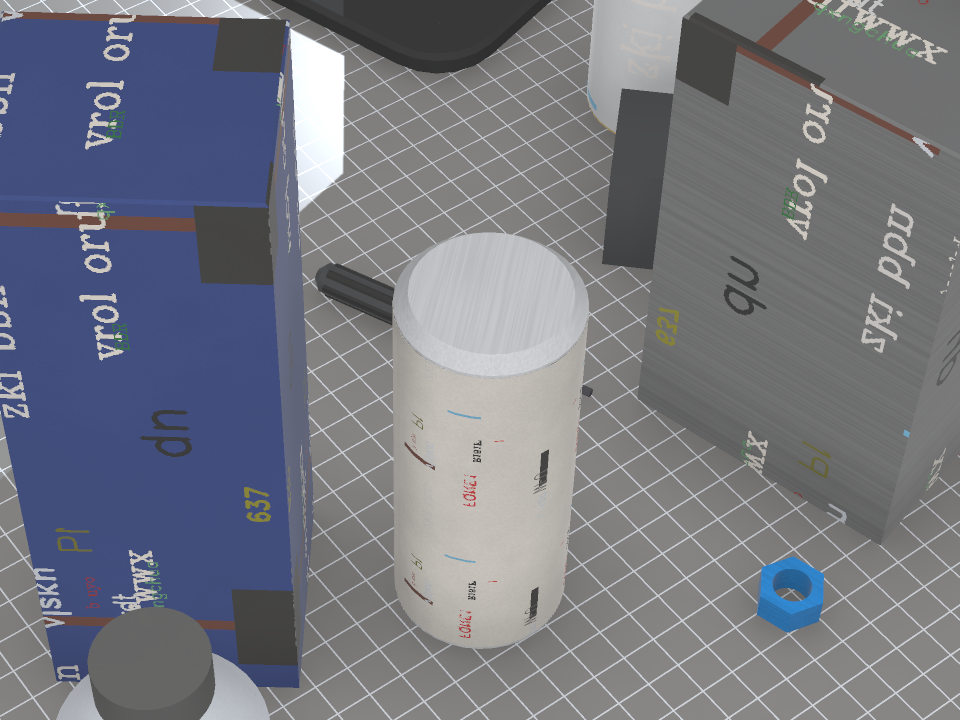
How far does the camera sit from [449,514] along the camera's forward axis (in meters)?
0.64

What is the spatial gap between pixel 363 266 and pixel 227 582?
187 millimetres

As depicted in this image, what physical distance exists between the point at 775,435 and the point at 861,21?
148 millimetres

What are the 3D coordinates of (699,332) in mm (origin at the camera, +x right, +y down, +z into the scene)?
(69, -9, 713)

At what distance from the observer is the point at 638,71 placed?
2.658 ft

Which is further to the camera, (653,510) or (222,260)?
(653,510)

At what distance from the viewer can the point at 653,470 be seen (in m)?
0.74

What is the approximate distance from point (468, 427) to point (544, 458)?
0.094 ft

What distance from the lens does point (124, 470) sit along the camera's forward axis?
23.62 inches

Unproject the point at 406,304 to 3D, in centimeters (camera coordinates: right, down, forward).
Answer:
(-2.0, -1.5, 60.1)

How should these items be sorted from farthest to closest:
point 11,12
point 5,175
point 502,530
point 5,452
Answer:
1. point 5,452
2. point 502,530
3. point 11,12
4. point 5,175

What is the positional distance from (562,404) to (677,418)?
0.14m

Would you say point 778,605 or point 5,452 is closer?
point 778,605

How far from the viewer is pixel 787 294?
26.55 inches

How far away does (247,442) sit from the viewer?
0.59 metres

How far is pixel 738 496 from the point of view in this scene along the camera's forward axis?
0.73 m

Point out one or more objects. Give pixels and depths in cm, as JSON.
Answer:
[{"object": "nut", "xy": [795, 580], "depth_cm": 70.3}]

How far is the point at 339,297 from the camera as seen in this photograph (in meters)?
0.78
